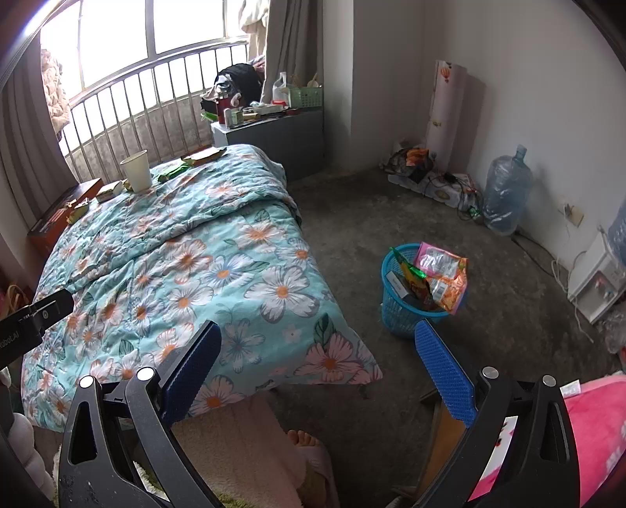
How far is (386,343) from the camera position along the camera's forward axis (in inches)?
26.68

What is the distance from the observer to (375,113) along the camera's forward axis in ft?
3.976

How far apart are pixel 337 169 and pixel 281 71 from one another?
0.728m

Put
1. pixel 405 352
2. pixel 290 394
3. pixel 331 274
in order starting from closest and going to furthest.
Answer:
pixel 290 394, pixel 405 352, pixel 331 274

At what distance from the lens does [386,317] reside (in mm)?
674

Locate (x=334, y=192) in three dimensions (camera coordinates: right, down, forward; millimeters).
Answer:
(72, -344, 1252)

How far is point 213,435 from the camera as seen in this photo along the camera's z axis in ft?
0.688

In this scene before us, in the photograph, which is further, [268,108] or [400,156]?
[400,156]

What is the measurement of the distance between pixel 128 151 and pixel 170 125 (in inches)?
18.87

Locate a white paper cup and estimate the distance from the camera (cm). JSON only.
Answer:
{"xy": [137, 170], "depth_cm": 38.2}

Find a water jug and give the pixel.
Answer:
[506,191]

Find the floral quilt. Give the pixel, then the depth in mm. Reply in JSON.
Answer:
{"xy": [176, 254], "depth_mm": 286}

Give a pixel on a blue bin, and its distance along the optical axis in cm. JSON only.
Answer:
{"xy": [399, 309], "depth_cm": 57.3}

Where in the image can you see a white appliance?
(598,281)

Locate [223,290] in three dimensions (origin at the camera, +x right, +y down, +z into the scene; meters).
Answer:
(-0.103, 0.036, 0.239)

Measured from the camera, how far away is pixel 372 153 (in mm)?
1402

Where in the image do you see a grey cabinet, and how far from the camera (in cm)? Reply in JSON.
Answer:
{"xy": [273, 132], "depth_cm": 107.9}

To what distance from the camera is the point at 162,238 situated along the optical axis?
30.0 cm

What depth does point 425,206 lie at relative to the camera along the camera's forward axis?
1.170m

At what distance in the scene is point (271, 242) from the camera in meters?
0.293

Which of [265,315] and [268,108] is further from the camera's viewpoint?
[268,108]

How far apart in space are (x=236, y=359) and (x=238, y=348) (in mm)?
10

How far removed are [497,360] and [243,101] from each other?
1.822 metres
